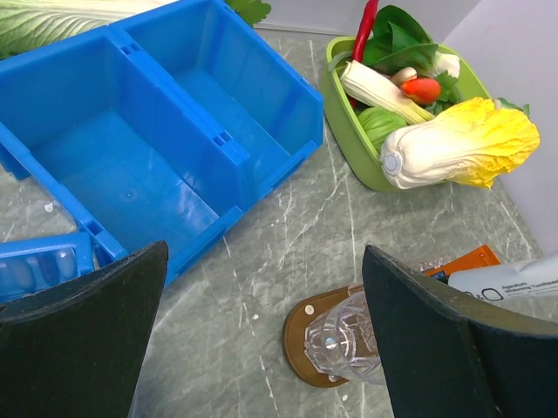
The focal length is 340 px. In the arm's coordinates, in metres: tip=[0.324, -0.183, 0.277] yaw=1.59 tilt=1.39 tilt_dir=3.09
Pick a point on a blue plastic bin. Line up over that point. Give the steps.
Blue plastic bin: pixel (161, 119)
Spot straight below the gripper: (181, 333)
Offset right in the picture ≈ -0.063 m
Offset up in the picture ≈ 0.212 m
Picture right, in the arm's axes = (cos(yaw), sin(yaw)) = (cos(1.59), sin(1.59)) = (-0.019, 1.000)
Picture up, in the arm's axes = (-sin(yaw), cos(yaw)) = (-1.000, -0.019)
Move = offset right × picture right + offset up × picture up = -0.063 × (-0.019, 1.000) + 0.212 × (-1.000, -0.019) = (-0.211, -0.067) m
Goal = tip + move = (0.324, -0.183) + (-0.211, -0.067) = (0.113, -0.250) m
Length of the move = √((-0.211)² + (-0.067)²) = 0.221 m
Lined up already (within 0.02 m)? 0.221 ≥ 0.02, so no
